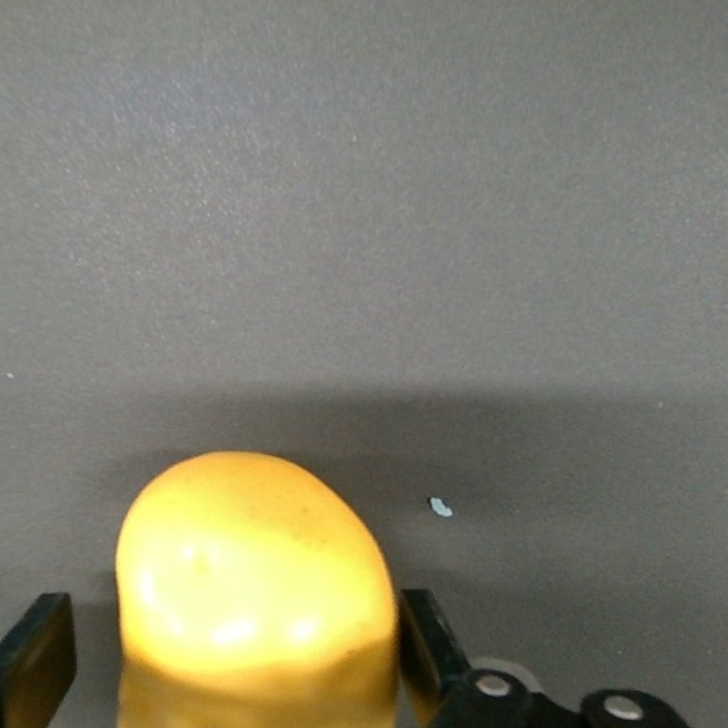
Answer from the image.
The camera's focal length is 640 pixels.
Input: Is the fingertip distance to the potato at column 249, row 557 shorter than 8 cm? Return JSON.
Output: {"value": true}
